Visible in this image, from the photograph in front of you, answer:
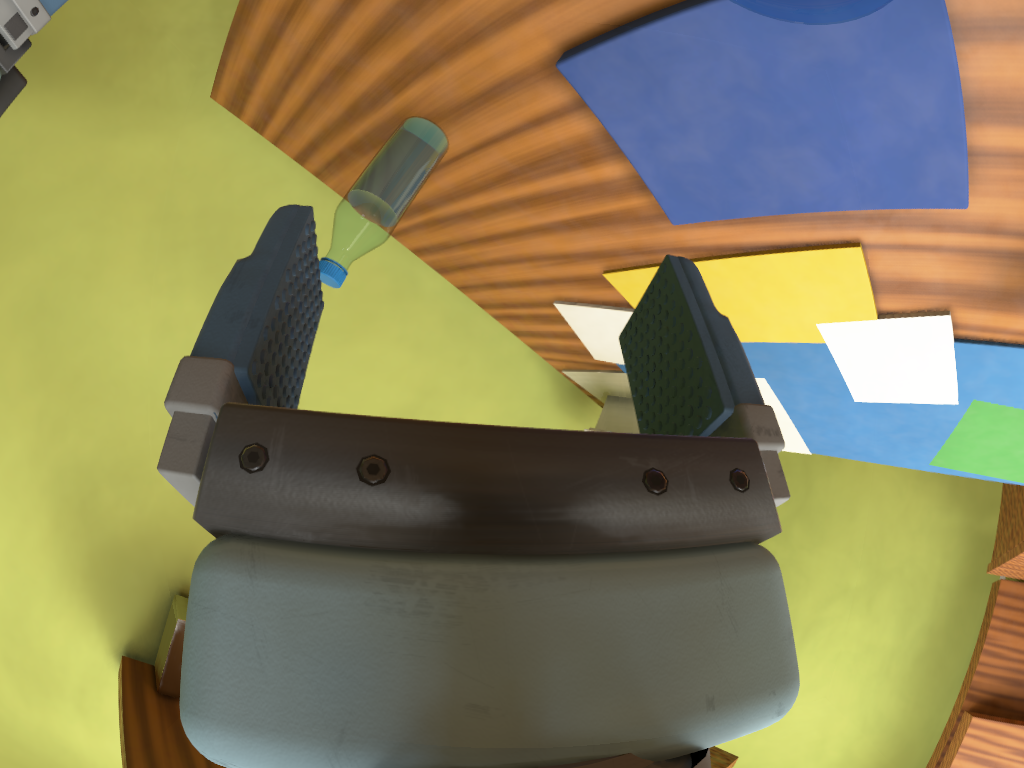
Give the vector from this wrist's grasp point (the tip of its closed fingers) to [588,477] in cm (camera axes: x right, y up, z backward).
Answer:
(1.9, -4.4, 5.9)

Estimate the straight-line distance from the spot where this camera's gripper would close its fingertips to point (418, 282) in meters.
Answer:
0.87

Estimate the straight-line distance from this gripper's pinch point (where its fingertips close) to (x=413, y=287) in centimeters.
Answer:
86.7

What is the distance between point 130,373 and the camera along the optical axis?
0.60m

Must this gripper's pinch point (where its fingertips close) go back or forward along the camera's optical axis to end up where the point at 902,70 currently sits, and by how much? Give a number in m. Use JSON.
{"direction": "forward", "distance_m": 0.045}

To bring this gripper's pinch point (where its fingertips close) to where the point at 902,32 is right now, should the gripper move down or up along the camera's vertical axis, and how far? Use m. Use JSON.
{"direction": "up", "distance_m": 0.184}

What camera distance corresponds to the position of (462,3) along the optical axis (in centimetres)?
30.4

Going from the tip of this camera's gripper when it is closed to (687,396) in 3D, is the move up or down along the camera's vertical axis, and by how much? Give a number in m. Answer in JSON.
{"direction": "down", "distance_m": 0.033}

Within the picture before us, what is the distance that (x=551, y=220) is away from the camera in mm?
572

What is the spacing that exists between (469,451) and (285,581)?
32 millimetres

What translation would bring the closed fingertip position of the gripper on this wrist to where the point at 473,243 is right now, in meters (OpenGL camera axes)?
(-0.054, 0.192, -0.583)

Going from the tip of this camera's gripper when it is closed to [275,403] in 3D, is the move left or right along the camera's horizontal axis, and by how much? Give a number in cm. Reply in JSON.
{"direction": "left", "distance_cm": 4.5}

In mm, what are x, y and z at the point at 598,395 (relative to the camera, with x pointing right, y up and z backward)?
(213, -28, -1127)

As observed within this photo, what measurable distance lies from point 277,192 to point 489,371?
0.62 metres

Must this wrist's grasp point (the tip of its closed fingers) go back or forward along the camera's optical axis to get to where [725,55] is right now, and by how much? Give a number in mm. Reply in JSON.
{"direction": "forward", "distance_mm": 115}

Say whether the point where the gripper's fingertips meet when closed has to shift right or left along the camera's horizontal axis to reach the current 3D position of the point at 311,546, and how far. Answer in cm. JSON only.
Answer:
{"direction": "left", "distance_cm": 2.0}

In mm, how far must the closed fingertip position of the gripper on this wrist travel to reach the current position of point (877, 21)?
299

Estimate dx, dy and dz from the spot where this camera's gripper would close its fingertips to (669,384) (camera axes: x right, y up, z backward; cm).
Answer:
(4.8, -3.0, 1.1)

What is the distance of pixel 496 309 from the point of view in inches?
36.36

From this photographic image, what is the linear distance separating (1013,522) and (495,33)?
6.570ft
